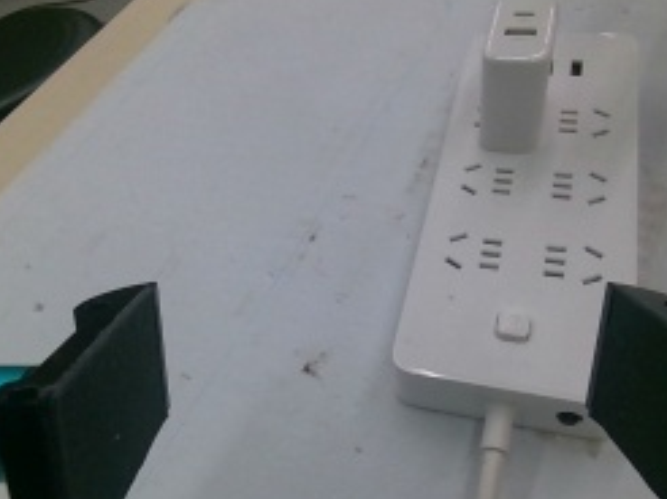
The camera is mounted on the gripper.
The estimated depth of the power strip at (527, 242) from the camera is 9.6 inches.
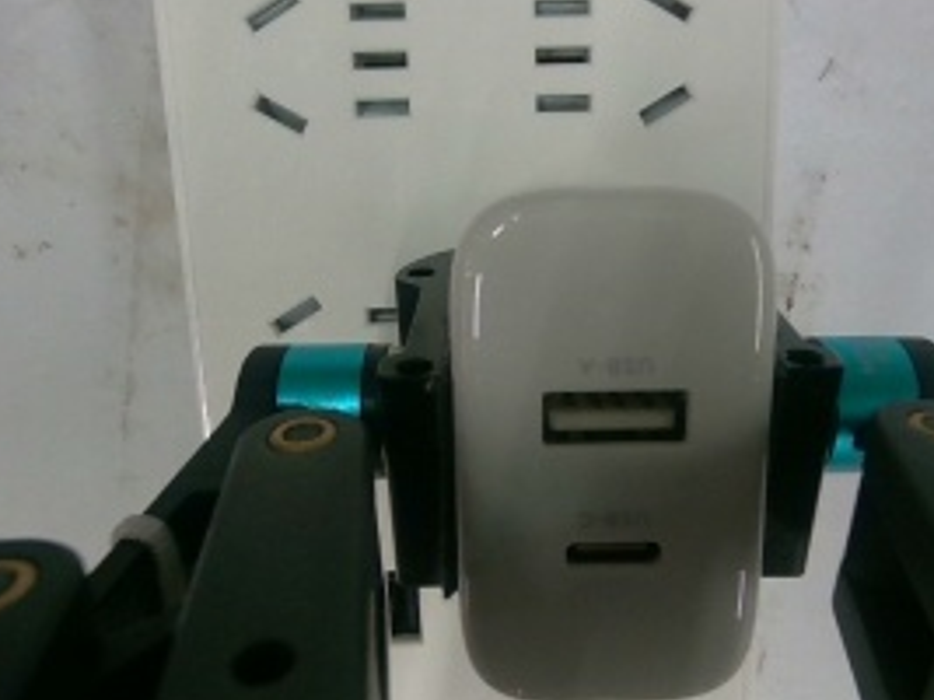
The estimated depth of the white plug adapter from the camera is 3.2 inches.
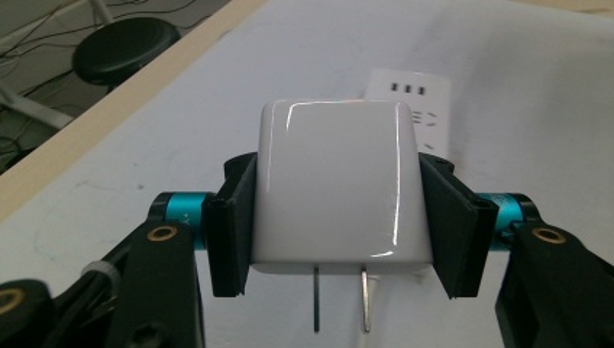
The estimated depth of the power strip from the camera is 13.1 inches.
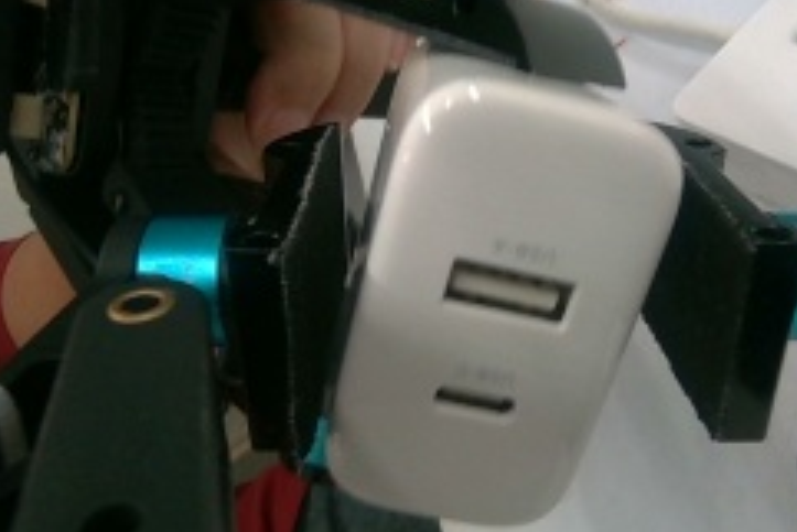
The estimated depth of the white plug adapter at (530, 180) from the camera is 3.2 inches.
